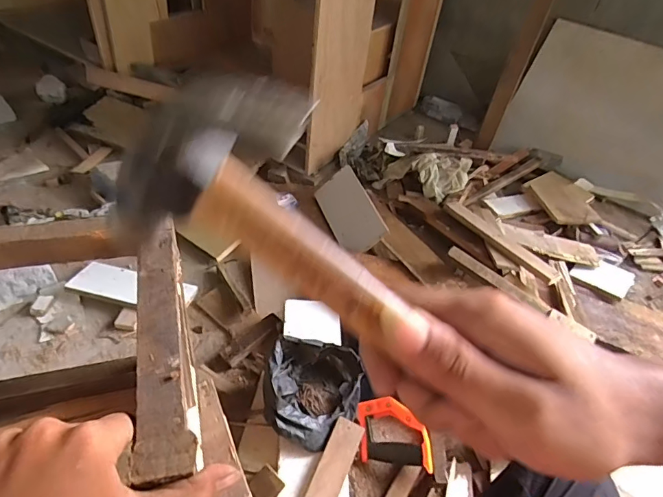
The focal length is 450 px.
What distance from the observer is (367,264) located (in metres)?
1.085

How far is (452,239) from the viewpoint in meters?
1.177

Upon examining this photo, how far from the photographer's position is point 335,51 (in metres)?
1.180

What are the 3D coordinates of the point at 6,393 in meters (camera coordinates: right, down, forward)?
(-0.337, 0.150, 0.462)

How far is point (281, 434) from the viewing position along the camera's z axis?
761 mm

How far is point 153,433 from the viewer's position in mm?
253

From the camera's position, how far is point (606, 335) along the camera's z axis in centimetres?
105.2

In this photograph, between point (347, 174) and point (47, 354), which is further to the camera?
point (347, 174)

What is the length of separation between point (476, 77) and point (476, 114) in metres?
0.200

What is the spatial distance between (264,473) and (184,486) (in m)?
0.546

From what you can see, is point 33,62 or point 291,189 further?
point 33,62

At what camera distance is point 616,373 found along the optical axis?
0.183 meters

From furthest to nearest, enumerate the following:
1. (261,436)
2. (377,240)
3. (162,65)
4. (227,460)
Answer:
(162,65), (377,240), (261,436), (227,460)

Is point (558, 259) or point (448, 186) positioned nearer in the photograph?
point (558, 259)

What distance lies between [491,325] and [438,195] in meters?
1.176

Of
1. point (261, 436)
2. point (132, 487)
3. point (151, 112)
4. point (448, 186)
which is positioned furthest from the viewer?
point (151, 112)

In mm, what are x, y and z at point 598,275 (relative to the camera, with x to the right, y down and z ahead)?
(703, 71, 1170)

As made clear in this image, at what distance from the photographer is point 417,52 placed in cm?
160.5

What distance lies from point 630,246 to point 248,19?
5.615 ft

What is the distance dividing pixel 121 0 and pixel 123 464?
70.13 inches

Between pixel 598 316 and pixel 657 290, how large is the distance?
0.280 metres

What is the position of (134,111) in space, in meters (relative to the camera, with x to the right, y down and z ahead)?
(-0.676, -0.471, 1.530)

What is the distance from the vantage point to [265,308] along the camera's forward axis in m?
0.994
